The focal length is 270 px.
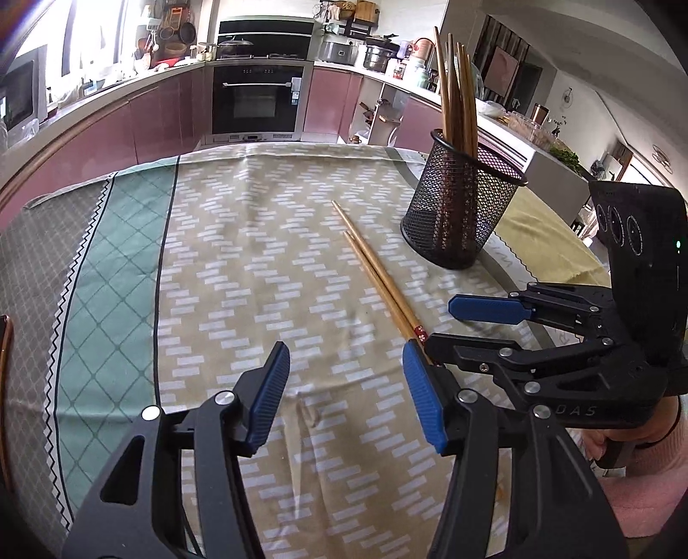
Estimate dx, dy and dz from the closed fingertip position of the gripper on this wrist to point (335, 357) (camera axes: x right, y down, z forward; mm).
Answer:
(-5, 9, 13)

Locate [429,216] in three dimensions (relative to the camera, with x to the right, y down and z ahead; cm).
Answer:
(6.7, -5.0, 20.2)

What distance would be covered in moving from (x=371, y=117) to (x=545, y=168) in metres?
1.370

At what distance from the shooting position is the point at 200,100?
4.964 feet

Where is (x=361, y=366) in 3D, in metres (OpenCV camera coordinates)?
(0.009, 0.049, 0.143)

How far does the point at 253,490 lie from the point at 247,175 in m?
0.258

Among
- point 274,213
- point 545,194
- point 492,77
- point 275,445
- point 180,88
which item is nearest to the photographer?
point 275,445

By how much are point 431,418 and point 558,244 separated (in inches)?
16.34

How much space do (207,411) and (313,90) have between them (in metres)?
2.403

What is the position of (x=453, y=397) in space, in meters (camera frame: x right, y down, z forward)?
(0.035, 0.039, 0.075)

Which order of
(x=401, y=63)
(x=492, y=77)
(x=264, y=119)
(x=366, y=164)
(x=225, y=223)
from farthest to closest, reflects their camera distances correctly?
(x=492, y=77)
(x=264, y=119)
(x=401, y=63)
(x=366, y=164)
(x=225, y=223)

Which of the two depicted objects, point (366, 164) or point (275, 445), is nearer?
point (275, 445)

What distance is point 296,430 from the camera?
11.1cm

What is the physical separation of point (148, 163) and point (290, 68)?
2.097 meters

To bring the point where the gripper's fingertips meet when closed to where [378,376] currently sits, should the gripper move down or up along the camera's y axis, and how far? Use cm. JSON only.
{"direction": "down", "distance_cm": 1.9}

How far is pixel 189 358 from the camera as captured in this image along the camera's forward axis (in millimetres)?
121

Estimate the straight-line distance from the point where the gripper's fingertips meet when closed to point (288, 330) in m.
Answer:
0.037

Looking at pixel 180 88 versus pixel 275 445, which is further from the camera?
pixel 180 88

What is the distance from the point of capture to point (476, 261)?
0.233 meters

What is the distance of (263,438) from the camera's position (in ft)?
0.232

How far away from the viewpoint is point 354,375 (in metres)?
0.138

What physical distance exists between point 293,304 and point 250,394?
0.281 feet

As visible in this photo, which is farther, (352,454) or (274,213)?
(274,213)

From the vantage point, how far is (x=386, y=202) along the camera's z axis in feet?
0.878

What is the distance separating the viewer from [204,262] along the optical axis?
16.7 cm

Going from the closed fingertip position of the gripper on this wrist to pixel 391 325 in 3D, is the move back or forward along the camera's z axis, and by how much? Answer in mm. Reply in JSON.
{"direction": "forward", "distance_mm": 35}

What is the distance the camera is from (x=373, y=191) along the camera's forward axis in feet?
0.908
